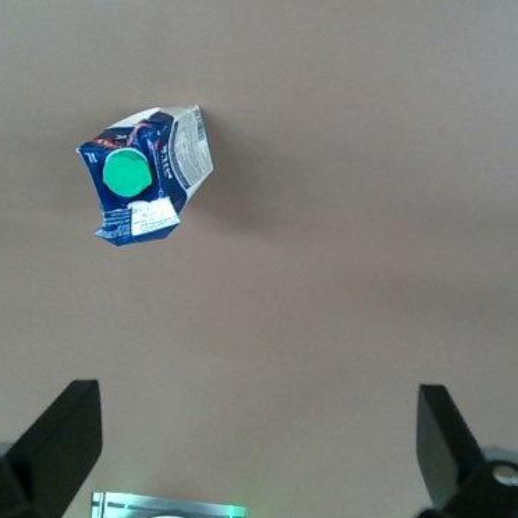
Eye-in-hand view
**Question:** For my lab report, what is the width of the green cap @ [127, 171]?
**Answer:** around 3.4 cm

**Question:** Distance of the green cap @ [127, 171] from the lens?
**Answer:** around 37.5 cm

